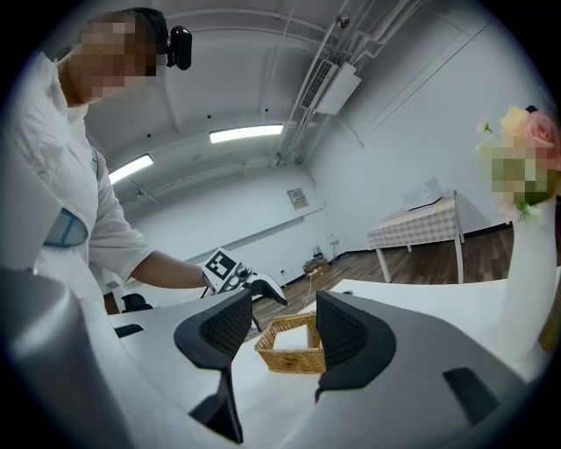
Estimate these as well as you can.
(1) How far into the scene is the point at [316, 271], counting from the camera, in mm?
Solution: 2806 millimetres or so.
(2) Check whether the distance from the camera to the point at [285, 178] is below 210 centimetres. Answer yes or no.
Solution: no
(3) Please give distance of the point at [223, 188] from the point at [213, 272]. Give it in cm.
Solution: My estimate is 315.2 centimetres.
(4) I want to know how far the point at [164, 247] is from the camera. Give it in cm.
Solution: About 235.1 centimetres.
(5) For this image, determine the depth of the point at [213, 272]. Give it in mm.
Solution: 252 millimetres.
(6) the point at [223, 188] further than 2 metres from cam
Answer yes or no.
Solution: yes
